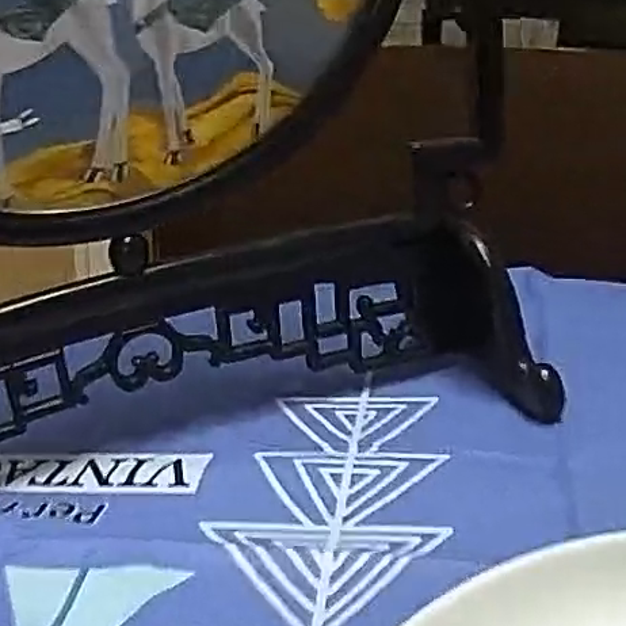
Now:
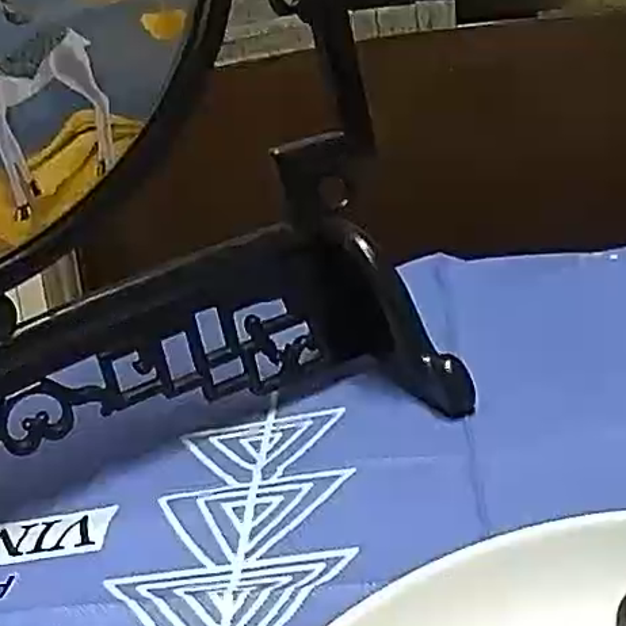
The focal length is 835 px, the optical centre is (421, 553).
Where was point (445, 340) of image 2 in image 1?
[539, 350]
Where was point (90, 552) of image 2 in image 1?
[184, 493]
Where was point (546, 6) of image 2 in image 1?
out of view
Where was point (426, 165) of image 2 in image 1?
[506, 178]
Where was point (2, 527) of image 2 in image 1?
[90, 457]
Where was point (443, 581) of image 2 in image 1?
[554, 567]
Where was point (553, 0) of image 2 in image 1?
out of view
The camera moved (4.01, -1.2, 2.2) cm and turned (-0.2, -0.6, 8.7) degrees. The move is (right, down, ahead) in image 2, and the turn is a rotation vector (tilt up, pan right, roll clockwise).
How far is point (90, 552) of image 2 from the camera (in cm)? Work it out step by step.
In image 1: (184, 493)
Lens distortion: too large to triangulate
Estimated depth ~ 35.2 cm
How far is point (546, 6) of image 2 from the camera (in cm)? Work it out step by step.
In image 1: out of view, so can't triangulate
Estimated depth ~ 94.2 cm
